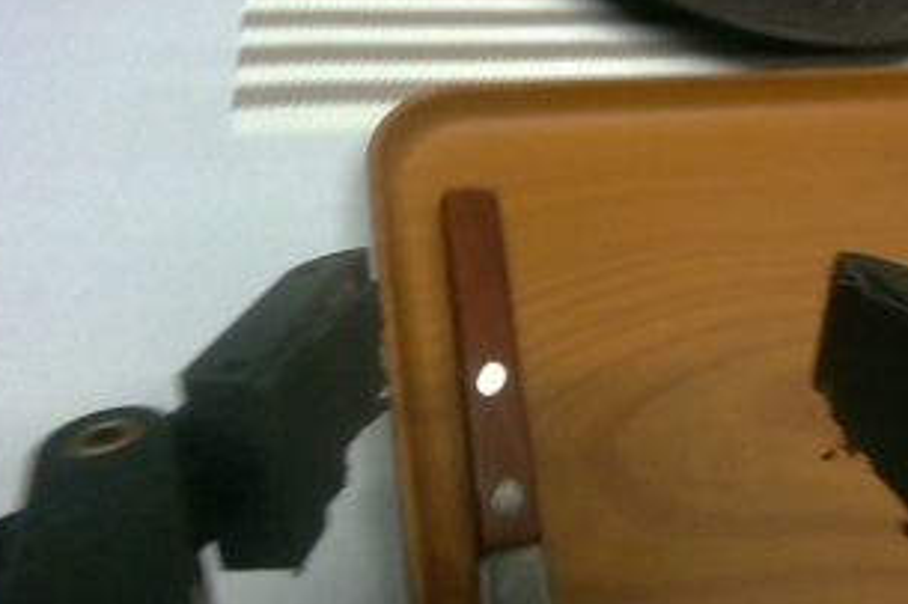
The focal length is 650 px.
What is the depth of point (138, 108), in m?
0.20
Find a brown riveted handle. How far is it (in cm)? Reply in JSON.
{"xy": [504, 513], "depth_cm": 12.9}
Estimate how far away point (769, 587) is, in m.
0.14
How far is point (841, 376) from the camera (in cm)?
9.4
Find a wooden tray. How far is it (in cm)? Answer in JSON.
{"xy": [689, 188], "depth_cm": 20.5}
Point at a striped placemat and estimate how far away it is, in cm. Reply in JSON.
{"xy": [406, 4], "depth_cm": 25.5}
